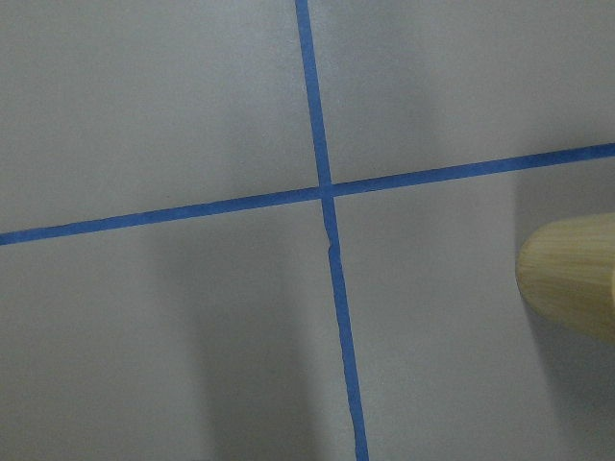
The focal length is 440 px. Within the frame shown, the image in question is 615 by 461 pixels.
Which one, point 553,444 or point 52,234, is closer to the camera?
point 553,444

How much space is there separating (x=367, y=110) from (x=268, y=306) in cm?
17.7

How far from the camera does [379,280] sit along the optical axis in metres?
0.354

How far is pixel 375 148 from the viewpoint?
0.353m

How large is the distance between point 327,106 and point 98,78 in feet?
0.637

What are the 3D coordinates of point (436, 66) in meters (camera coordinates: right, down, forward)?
(0.100, -0.128, 0.349)

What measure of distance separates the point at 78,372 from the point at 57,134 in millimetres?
202

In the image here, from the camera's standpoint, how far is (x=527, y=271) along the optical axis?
323 mm

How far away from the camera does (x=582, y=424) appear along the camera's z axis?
0.341m

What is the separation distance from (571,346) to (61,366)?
1.363ft

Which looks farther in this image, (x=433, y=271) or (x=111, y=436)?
(x=111, y=436)

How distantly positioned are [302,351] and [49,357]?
0.217m

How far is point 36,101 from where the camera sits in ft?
1.240

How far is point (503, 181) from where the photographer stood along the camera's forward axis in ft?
1.131

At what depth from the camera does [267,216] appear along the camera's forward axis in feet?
1.186

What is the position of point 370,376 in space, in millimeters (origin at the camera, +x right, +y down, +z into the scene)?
(49, 118, 355)

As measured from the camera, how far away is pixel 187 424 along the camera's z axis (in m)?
0.368

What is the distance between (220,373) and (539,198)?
0.949ft

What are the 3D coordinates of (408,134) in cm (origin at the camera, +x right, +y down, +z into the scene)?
(7.9, -7.4, 35.1)

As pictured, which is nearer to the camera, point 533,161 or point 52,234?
point 533,161

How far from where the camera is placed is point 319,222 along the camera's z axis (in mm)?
358
